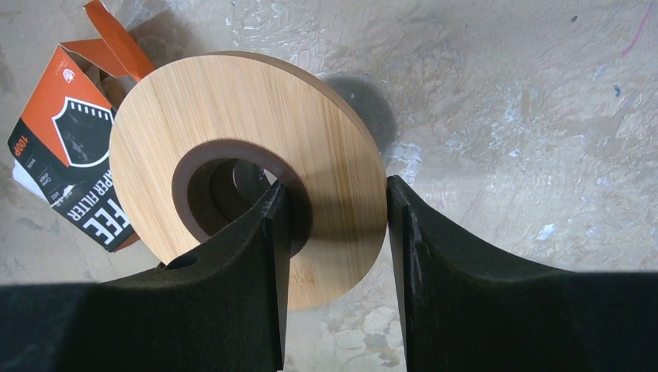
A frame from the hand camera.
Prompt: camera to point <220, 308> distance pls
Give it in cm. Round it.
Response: About 6 centimetres.

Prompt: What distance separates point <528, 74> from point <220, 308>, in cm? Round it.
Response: About 24 centimetres.

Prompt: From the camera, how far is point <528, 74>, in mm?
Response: About 225 millimetres.

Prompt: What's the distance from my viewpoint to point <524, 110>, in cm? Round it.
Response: About 23 centimetres.

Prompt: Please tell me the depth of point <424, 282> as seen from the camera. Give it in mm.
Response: About 78 millimetres.

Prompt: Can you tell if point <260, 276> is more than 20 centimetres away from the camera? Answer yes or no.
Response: No.

